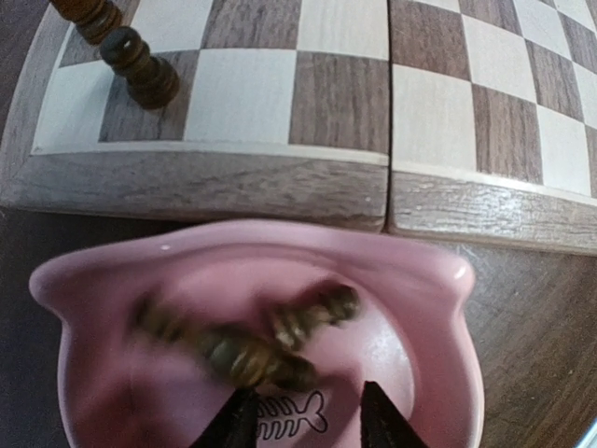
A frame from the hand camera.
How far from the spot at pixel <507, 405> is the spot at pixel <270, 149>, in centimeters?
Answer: 14.7
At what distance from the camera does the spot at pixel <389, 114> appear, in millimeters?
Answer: 84
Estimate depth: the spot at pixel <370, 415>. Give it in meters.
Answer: 0.072
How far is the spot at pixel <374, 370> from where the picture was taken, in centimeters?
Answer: 9.7
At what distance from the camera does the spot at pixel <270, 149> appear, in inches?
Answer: 3.2
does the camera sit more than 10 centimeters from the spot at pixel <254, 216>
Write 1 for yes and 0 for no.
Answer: 0
